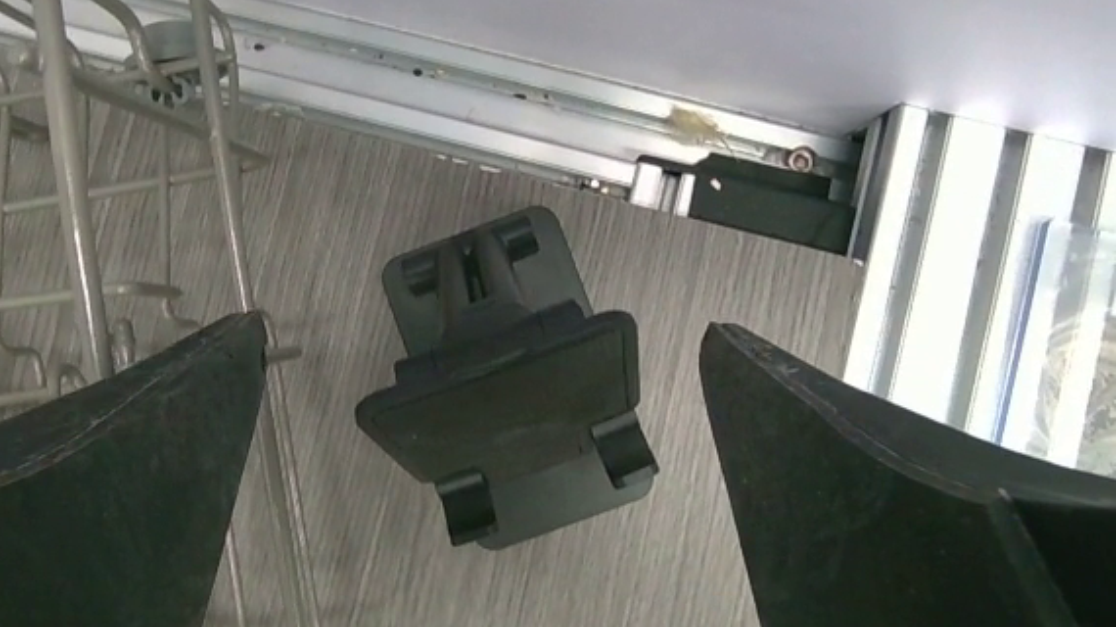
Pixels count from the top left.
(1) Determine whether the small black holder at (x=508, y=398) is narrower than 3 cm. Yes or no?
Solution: no
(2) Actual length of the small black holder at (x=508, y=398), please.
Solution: 11.0 cm
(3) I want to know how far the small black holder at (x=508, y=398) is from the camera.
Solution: 18.8 cm
